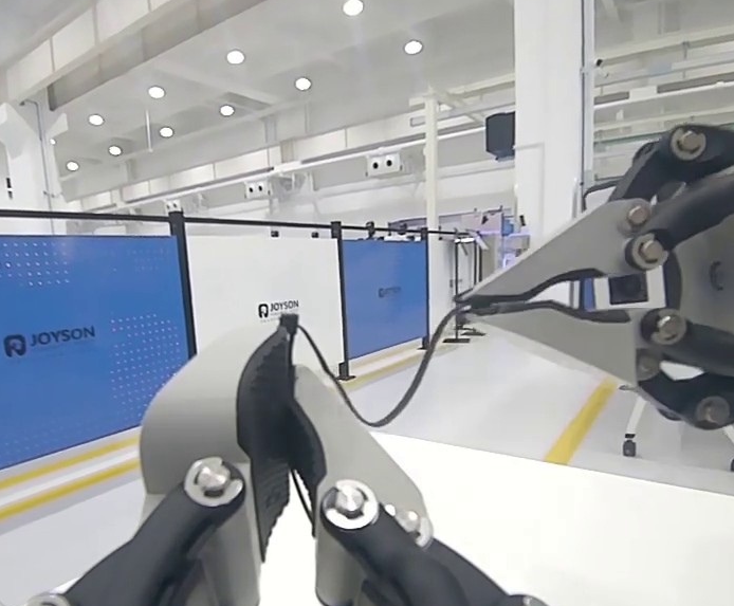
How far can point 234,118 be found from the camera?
6.29 m

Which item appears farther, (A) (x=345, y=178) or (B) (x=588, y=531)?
(A) (x=345, y=178)

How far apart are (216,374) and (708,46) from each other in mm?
6494

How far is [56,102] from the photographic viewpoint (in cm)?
609.1

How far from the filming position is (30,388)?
72.42 inches

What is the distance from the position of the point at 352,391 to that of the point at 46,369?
79.59 inches

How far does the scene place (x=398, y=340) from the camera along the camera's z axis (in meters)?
4.22

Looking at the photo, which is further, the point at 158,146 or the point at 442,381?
the point at 158,146

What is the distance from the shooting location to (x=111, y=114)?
620.1 centimetres

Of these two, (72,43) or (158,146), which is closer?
(72,43)

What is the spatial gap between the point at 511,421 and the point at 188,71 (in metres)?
5.52

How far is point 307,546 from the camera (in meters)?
0.46

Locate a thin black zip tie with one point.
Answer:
(380, 422)

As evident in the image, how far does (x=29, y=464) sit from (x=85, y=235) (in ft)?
3.37

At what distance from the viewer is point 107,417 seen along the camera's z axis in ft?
6.90

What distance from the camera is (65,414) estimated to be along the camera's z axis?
76.72 inches

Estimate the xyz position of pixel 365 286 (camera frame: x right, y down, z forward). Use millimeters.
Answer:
(-12, -124, 3858)

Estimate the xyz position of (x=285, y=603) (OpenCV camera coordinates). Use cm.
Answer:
(-6.2, 23.9, 37.3)
